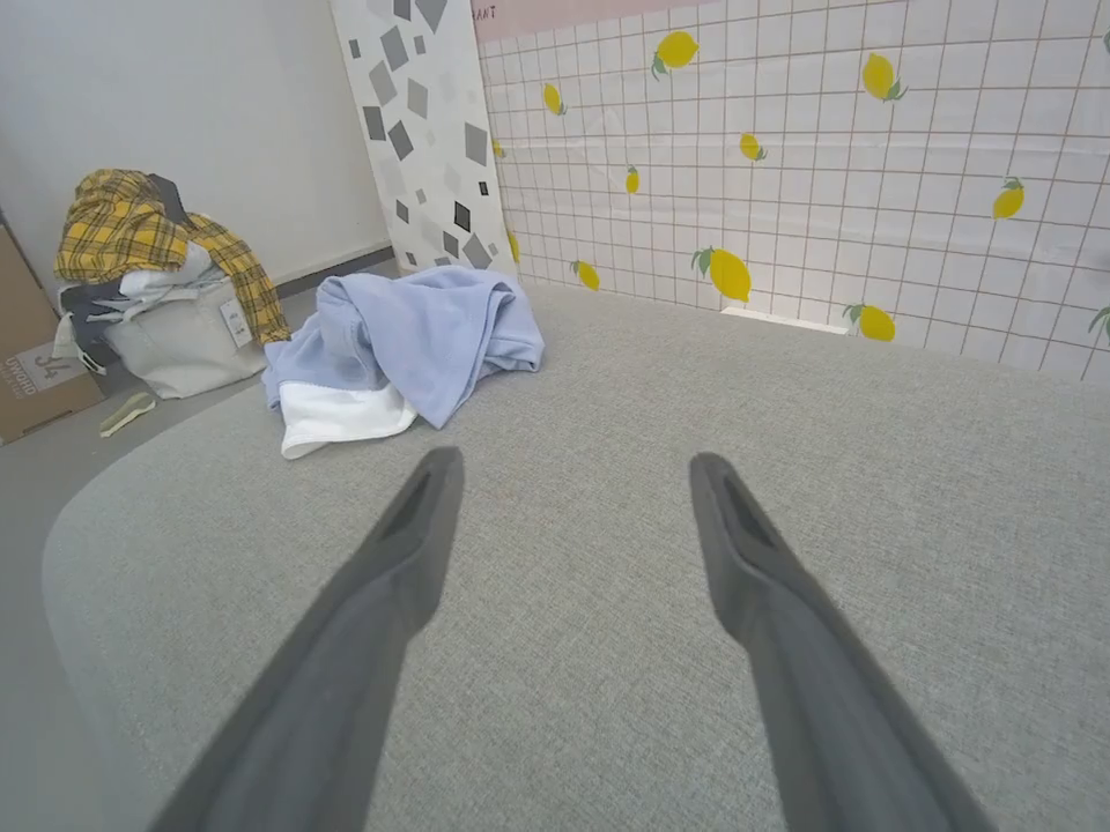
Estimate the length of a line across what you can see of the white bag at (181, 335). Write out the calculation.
Actual size ≈ 23.5 cm
Edge pixels: (169, 301), (201, 392)
Size in pixels = √((201 - 169)² + (392 - 301)²) = 96 px
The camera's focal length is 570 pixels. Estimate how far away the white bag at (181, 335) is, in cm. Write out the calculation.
Distance = focal length · actual size / size in pixels = 570 · 23.5 / 96 = 139.5 cm
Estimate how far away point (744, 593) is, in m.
0.084
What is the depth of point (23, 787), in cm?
66.1
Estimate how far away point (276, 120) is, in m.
1.792
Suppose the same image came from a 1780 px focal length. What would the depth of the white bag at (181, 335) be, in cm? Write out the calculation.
Distance = focal length · actual size / size in pixels = 1780 · 23.5 / 96 = 435.7 cm
